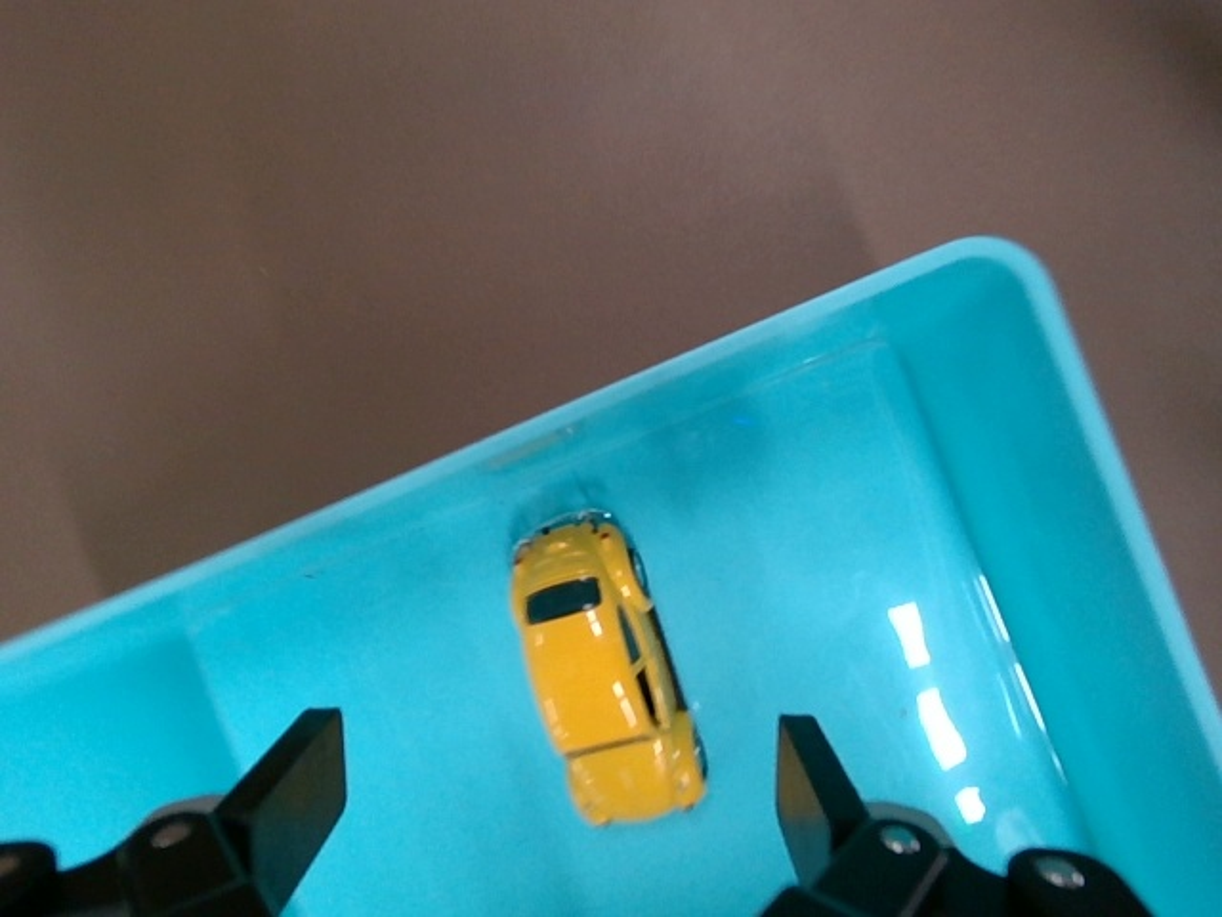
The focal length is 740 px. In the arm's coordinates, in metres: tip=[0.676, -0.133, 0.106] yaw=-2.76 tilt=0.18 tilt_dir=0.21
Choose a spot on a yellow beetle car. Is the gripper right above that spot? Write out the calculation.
Yellow beetle car: at (608, 692)
Spot straight below the gripper: (622, 626)
Gap right in the image ≈ -0.004 m
Gap up in the image ≈ -0.021 m
Image right, in the arm's axes = (cos(yaw), sin(yaw)) = (cos(-2.76), sin(-2.76)) = (-0.928, -0.372)
Image up, in the arm's axes = (-sin(yaw), cos(yaw)) = (0.372, -0.928)
Move = gap right × image right + gap up × image up = -0.004 × (-0.928, -0.372) + (-0.021) × (0.372, -0.928) = (-0.004, 0.021) m
Goal = tip + move = (0.676, -0.133) + (-0.004, 0.021) = (0.672, -0.112) m
Length of the move = √((-0.004)² + 0.021²) = 0.021 m
Lined up (within 0.02 m)? 0.021 ≥ 0.02, so no
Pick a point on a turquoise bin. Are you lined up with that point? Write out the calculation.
Turquoise bin: at (871, 491)
Spot straight below the gripper: (622, 626)
Gap right in the image ≈ 0.082 m
Gap up in the image ≈ 0.040 m
Image right, in the arm's axes = (cos(yaw), sin(yaw)) = (cos(-2.76), sin(-2.76)) = (-0.928, -0.372)
Image up, in the arm's axes = (-sin(yaw), cos(yaw)) = (0.372, -0.928)
Move = gap right × image right + gap up × image up = 0.082 × (-0.928, -0.372) + 0.040 × (0.372, -0.928) = (-0.061, -0.068) m
Goal = tip + move = (0.676, -0.133) + (-0.061, -0.068) = (0.615, -0.201) m
Length of the move = √((-0.061)² + (-0.068)²) = 0.091 m
Lined up (within 0.02 m)? 0.091 ≥ 0.02, so no
